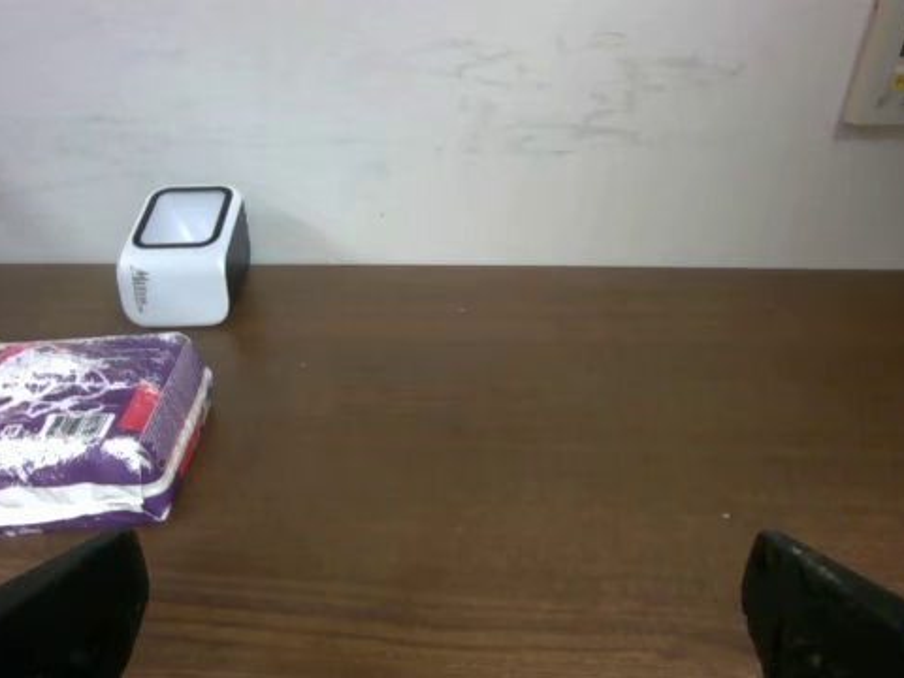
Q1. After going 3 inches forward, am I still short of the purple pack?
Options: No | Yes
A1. Yes

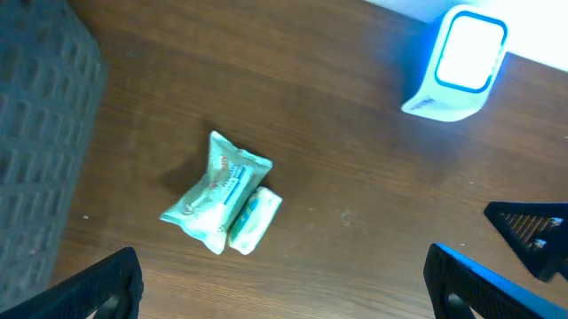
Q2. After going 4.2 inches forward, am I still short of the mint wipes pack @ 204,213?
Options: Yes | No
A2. Yes

